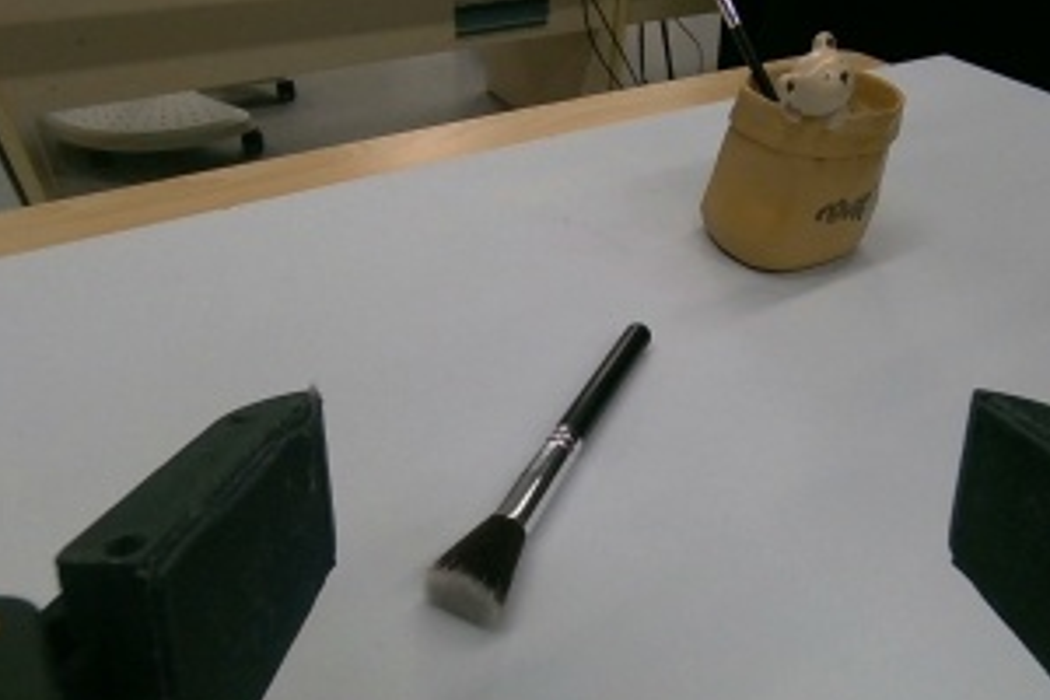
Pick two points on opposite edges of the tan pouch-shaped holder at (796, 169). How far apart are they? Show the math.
Physical size ≈ 7.7 cm
Opposite edges: (721, 140), (877, 192)
Size in the image = √((877 - 721)² + (192 - 140)²) = 164 px
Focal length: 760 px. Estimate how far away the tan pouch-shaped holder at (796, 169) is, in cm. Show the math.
Depth = focal length × physical size / size in the image = 760 × 7.7 / 164 = 35.7 cm
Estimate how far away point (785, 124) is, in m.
0.327
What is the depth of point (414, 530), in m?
0.244
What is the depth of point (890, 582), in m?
0.235
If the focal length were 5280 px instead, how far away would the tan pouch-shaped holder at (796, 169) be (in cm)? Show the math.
Depth = focal length × physical size / size in the image = 5280 × 7.7 / 164 = 247.9 cm
